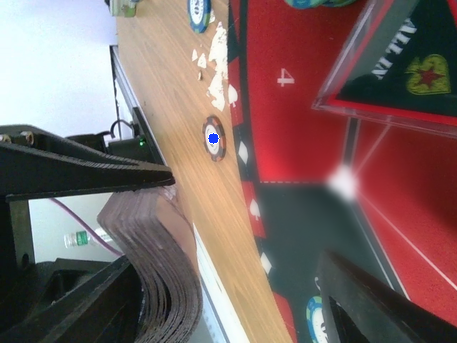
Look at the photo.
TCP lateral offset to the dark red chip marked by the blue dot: left: 15 mm
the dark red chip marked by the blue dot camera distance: 244 mm
